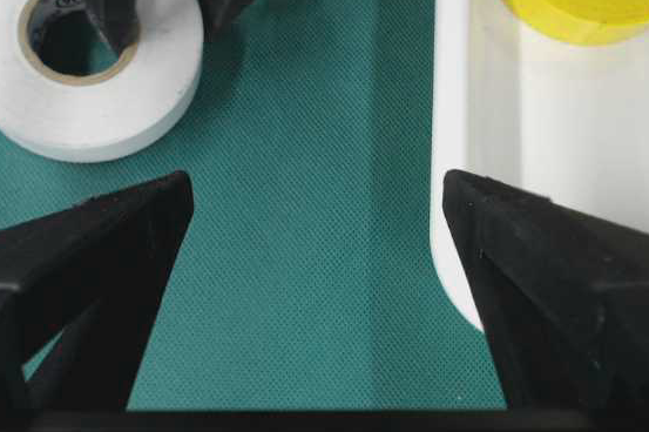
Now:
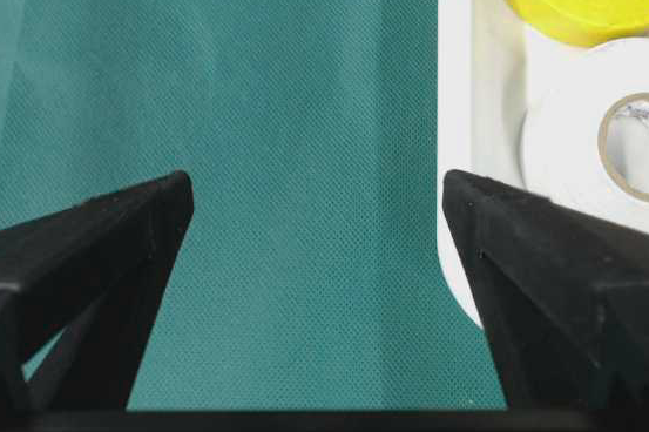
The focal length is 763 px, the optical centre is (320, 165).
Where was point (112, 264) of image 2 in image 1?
on the gripper
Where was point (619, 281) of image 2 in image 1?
on the gripper
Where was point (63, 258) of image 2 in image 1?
on the gripper
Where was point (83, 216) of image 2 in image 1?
on the gripper
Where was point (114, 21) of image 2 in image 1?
hidden
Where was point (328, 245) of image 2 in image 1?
[319, 240]
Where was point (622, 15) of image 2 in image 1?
[616, 14]
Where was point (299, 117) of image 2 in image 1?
[293, 111]
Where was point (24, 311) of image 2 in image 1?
on the gripper
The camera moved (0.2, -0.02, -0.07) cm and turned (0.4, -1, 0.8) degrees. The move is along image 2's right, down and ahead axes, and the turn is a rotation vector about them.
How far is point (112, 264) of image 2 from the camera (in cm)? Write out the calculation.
Same point in image 1: it moves with the camera, so can't triangulate
Estimated depth ≈ 11.4 cm
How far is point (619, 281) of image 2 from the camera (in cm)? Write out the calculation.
Same point in image 1: it moves with the camera, so can't triangulate
Estimated depth ≈ 8.8 cm
